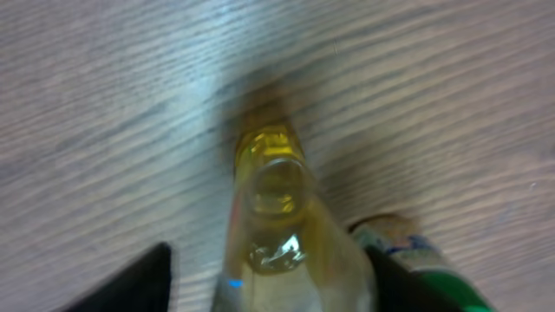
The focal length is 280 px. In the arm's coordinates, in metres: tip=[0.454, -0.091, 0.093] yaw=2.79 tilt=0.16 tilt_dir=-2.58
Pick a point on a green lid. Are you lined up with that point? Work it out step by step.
Green lid: pixel (444, 282)
Spot straight below the gripper: (261, 162)
Gap right in the picture ≈ 0.092 m
Gap up in the picture ≈ -0.044 m
Picture right, in the arm's axes = (cos(yaw), sin(yaw)) = (cos(2.79), sin(2.79)) = (-0.939, 0.344)
Picture up, in the arm's axes = (-sin(yaw), cos(yaw)) = (-0.344, -0.939)
Move = gap right · picture right + gap up · picture up = 0.092 · (-0.939, 0.344) + (-0.044) · (-0.344, -0.939) = (-0.071, 0.073) m
New position = tip + move = (0.454, -0.091) + (-0.071, 0.073) = (0.383, -0.018) m
Length of the move = √((-0.071)² + 0.073²) = 0.102 m
Lined up (within 0.02 m)? 0.102 ≥ 0.02, so no
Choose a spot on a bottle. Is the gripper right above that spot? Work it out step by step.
Bottle: pixel (388, 232)
Spot straight below the gripper: (261, 162)
Gap right in the picture ≈ 0.082 m
Gap up in the picture ≈ -0.042 m
Picture right, in the arm's axes = (cos(yaw), sin(yaw)) = (cos(2.79), sin(2.79)) = (-0.939, 0.344)
Picture up, in the arm's axes = (-sin(yaw), cos(yaw)) = (-0.344, -0.939)
Move = gap right · picture right + gap up · picture up = 0.082 · (-0.939, 0.344) + (-0.042) · (-0.344, -0.939) = (-0.063, 0.068) m
New position = tip + move = (0.454, -0.091) + (-0.063, 0.068) = (0.391, -0.023) m
Length of the move = √((-0.063)² + 0.068²) = 0.093 m
Lined up (within 0.02 m)? 0.093 ≥ 0.02, so no
